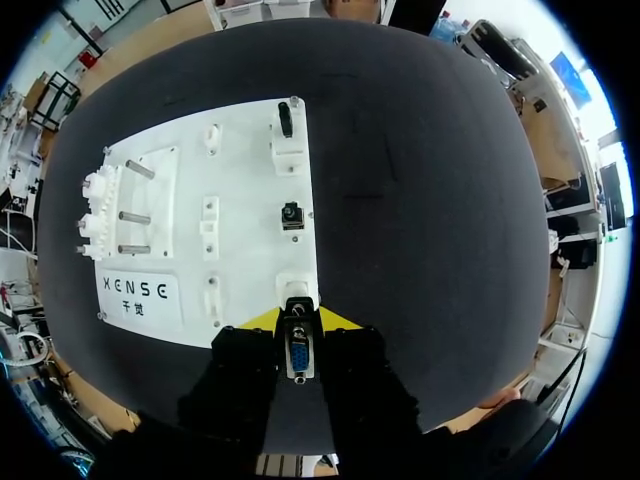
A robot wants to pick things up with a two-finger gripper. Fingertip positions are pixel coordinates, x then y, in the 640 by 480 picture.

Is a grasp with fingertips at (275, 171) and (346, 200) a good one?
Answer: No

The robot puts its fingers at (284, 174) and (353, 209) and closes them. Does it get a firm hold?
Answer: No

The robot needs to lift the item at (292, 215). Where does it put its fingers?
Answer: [[270, 218], [316, 217]]

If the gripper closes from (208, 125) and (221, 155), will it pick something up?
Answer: Yes

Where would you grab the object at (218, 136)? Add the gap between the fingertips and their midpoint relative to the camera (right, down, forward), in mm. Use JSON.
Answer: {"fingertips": [[199, 142], [229, 137]], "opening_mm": 35, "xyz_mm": [-95, -95, 184]}

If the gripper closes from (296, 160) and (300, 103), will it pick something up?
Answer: Yes

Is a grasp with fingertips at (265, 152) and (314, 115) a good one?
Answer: Yes

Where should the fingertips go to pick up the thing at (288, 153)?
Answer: [[264, 131], [309, 130]]

